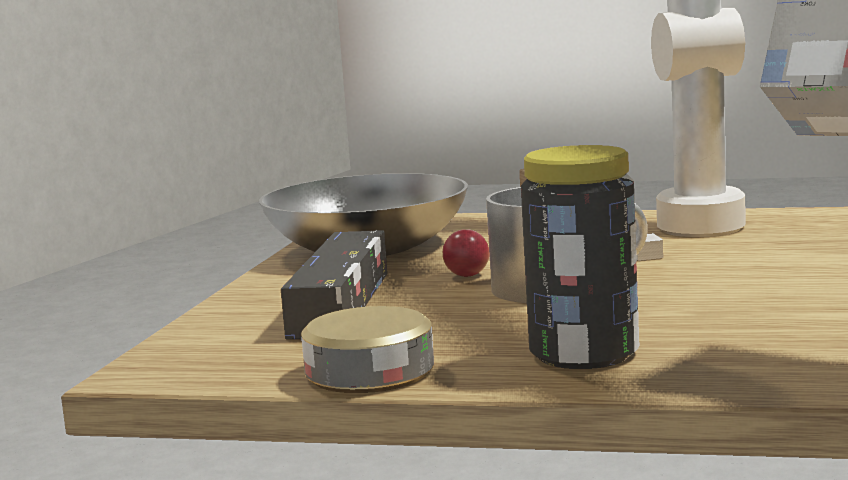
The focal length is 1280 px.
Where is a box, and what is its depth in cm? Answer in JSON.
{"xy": [334, 279], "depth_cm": 93.3}
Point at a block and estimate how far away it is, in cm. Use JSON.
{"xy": [651, 249], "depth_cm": 108.5}
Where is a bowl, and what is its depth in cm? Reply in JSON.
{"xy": [365, 196], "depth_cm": 128.8}
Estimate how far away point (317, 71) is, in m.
6.069
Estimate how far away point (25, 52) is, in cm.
438.5
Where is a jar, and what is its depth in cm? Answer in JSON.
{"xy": [580, 256], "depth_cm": 79.6}
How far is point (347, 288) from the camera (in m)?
0.936
